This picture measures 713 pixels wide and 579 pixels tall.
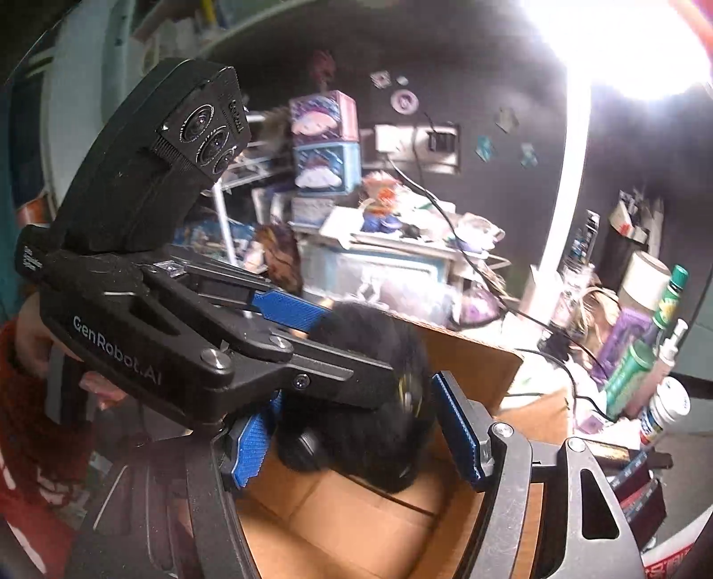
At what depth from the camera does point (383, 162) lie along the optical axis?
50.8cm

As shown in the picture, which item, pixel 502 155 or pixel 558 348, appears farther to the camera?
pixel 502 155

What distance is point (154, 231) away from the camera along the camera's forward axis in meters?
0.10

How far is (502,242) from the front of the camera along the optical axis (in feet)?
1.54

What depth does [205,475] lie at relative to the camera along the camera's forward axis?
2.44 inches

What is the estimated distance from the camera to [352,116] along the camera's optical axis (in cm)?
40.1

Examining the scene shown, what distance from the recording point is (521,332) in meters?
0.31

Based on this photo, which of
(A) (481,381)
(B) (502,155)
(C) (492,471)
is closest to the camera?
(C) (492,471)

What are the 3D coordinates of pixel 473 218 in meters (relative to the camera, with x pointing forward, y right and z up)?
(0.414, 0.196, 0.143)

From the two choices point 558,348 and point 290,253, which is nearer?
point 558,348

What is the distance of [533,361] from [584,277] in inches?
8.10

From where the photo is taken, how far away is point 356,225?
0.41 meters

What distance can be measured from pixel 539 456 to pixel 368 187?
0.44 meters

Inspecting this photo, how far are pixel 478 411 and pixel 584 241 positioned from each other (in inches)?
18.06

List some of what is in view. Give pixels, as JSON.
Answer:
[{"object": "box", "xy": [338, 511]}]

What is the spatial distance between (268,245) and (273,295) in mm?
396

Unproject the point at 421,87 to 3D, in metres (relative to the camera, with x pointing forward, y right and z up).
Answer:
(0.383, 0.122, 0.402)

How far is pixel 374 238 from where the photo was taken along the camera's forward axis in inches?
15.89
